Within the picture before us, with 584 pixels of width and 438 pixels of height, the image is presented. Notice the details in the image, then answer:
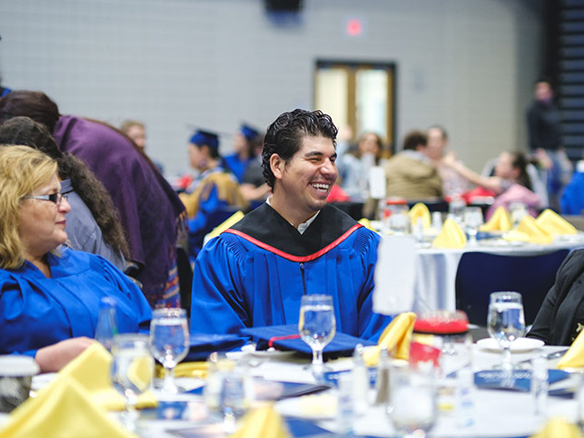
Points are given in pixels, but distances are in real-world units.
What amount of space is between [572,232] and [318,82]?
28.8ft

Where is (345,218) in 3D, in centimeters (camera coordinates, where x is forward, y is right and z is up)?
(295, 18, 0)

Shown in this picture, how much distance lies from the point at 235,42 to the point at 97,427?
39.0ft

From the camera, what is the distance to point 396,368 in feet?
4.76

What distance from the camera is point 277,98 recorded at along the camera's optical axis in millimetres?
13293

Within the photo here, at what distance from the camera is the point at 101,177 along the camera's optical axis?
396 centimetres

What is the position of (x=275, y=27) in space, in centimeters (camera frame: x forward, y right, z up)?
(1317, -25, 283)

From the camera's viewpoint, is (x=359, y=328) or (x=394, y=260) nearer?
(x=394, y=260)

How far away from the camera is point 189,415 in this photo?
1.71m

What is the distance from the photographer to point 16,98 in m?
3.66

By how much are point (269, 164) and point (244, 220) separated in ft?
0.71

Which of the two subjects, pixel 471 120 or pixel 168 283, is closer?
pixel 168 283

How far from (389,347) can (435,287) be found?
8.72 ft

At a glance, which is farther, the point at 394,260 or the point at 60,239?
the point at 60,239

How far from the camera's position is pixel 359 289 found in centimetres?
286

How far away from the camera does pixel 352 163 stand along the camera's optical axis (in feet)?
35.6

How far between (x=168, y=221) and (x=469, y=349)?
268 cm

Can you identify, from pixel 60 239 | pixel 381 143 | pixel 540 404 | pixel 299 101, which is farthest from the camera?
pixel 299 101

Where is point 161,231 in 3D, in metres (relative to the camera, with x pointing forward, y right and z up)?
(4.10, -0.60, -0.06)

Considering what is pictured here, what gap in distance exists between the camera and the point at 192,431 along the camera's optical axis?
161 centimetres

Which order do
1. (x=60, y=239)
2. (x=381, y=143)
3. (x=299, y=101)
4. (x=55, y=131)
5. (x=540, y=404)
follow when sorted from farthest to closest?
(x=299, y=101), (x=381, y=143), (x=55, y=131), (x=60, y=239), (x=540, y=404)

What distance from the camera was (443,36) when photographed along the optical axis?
46.8 ft

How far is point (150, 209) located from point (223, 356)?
2.04 m
